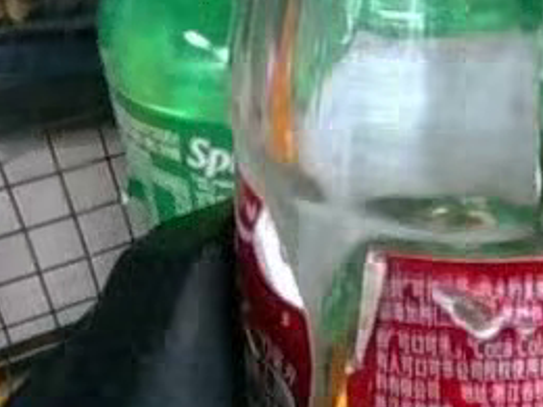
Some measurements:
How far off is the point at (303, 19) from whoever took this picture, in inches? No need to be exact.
Approximately 3 in.

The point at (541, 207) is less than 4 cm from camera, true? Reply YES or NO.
NO.

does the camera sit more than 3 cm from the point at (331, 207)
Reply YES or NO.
YES.

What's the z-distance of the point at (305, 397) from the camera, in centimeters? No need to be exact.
Approximately 8 cm.

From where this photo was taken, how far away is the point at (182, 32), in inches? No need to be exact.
Approximately 5 in.

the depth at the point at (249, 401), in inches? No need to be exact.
Approximately 3 in.

